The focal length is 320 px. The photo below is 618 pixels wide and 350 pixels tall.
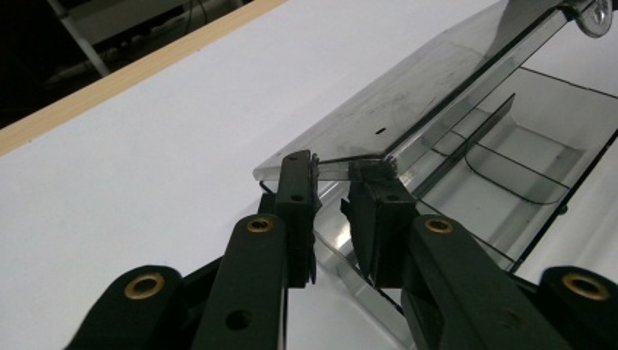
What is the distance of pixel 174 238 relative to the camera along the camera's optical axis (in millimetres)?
219

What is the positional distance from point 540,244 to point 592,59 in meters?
0.203

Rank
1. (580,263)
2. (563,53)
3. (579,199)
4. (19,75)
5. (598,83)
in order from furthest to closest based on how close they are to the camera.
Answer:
(19,75)
(563,53)
(598,83)
(579,199)
(580,263)

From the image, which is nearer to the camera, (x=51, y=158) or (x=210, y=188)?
(x=210, y=188)

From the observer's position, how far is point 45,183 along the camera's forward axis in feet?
0.891

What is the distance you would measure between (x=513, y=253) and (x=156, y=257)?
0.221 meters

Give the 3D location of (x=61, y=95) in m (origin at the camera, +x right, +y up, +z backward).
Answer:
(-1.183, 0.382, -1.502)

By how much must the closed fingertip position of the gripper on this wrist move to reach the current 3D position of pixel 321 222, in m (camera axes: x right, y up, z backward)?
(-0.002, -0.029, -0.096)

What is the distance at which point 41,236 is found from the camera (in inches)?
9.25

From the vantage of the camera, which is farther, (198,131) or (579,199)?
(198,131)

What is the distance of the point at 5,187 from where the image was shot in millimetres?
275

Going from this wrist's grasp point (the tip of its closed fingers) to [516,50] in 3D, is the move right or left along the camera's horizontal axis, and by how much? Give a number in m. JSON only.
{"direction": "right", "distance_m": 0.062}

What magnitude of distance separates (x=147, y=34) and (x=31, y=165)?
5.961 ft

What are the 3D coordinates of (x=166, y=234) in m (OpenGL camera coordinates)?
(-0.100, -0.041, -0.221)

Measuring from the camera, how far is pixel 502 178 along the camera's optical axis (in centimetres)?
21.1

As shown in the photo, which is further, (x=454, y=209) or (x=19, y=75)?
(x=19, y=75)

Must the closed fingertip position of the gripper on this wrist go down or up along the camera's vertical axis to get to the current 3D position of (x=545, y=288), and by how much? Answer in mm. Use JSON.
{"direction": "down", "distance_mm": 19}

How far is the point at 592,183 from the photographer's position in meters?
0.201

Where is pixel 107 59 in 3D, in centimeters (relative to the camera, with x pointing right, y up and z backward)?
(-108.2, 62.3, -168.1)

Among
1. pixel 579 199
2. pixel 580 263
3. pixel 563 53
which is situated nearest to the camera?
pixel 580 263

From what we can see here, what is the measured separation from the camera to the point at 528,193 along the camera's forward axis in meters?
0.200

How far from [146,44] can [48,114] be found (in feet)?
5.358

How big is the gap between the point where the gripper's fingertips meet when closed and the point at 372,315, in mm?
95

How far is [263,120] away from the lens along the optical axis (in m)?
0.283

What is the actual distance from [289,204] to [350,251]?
12.5 centimetres

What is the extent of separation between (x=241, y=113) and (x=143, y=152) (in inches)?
3.65

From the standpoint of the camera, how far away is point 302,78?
1.034 ft
